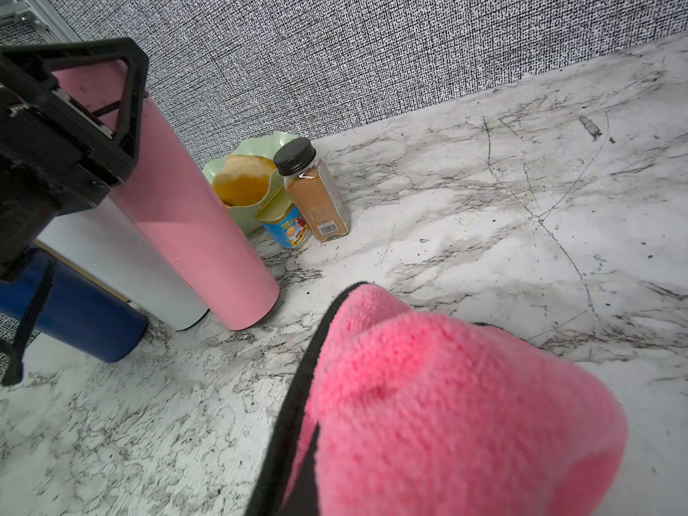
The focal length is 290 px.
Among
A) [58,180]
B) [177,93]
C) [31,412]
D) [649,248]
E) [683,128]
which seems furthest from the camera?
[177,93]

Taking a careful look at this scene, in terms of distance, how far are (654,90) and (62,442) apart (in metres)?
0.714

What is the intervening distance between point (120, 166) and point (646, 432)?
305mm

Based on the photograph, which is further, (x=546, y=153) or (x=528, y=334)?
(x=546, y=153)

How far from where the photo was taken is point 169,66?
608 millimetres

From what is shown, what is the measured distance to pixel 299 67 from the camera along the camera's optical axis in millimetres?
517

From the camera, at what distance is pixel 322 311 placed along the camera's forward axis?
11.42 inches

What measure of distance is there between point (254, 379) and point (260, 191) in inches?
9.46

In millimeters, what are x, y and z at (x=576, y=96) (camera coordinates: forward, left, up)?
(325, -276, 178)

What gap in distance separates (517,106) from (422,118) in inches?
5.54

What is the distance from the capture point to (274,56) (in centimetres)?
51.8

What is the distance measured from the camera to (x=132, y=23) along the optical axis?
1.863 ft

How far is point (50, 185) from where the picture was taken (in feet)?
0.491

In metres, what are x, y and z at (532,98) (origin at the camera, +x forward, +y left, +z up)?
(0.363, -0.248, 0.196)

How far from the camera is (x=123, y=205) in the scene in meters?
0.203

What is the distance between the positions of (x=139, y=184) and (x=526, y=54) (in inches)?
19.12

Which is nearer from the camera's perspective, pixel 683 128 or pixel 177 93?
pixel 683 128

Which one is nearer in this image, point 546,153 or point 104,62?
point 104,62

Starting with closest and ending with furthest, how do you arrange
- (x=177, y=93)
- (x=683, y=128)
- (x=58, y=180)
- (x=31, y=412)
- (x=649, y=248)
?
(x=58, y=180), (x=649, y=248), (x=683, y=128), (x=31, y=412), (x=177, y=93)

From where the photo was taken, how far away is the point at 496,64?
0.405 metres

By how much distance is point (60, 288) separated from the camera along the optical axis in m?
0.321

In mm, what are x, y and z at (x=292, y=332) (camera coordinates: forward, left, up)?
(292, 51, -68)

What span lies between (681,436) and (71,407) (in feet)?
1.785
